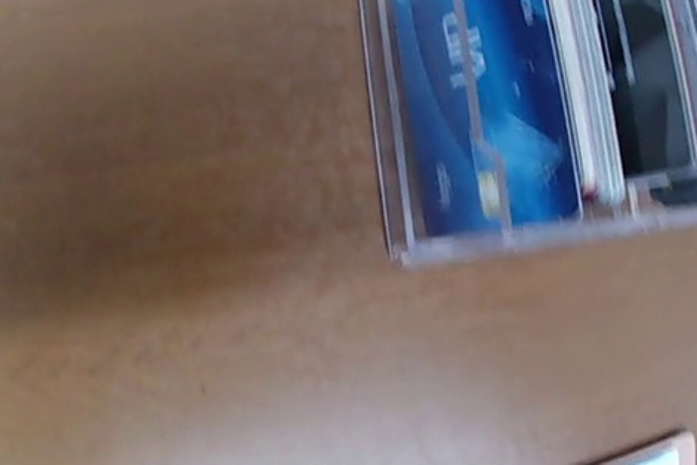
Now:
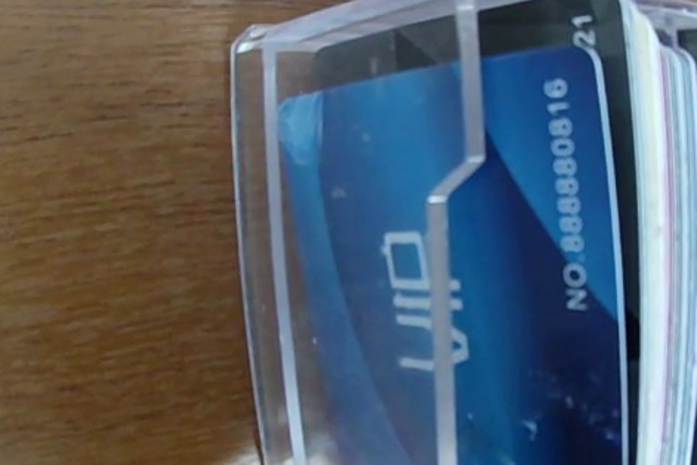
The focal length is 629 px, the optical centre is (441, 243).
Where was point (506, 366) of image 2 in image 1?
[495, 48]
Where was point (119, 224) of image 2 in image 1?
[303, 37]
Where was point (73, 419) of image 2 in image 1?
[265, 137]
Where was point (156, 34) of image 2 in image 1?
out of view
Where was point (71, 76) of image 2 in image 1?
out of view
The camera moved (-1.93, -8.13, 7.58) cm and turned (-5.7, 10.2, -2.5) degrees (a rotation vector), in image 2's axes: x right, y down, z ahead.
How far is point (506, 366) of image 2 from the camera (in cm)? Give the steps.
Same point in image 1: (495, 48)
Lens distortion: too large to triangulate
Depth by eye: about 7.6 cm
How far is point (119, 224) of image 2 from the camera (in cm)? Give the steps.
Same point in image 1: (303, 37)
Lens distortion: too large to triangulate
Depth by eye: about 9.2 cm
